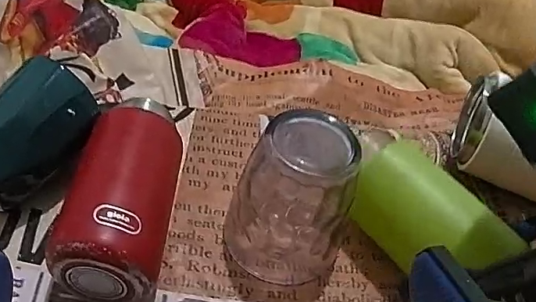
<question>If the red flask were pushed to the left in the image, would it end up nearer the photo's centre? Answer in JSON.</question>
<answer>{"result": "no"}</answer>
<question>Which way, right or left, is the correct direction to pan the camera to centre the red flask? Answer in JSON.</question>
<answer>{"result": "left"}</answer>
<question>With the least rotation, the arm should get the dark green cup off the edge of the image. Should the camera yaw left or right? Answer in JSON.</question>
<answer>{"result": "right"}</answer>
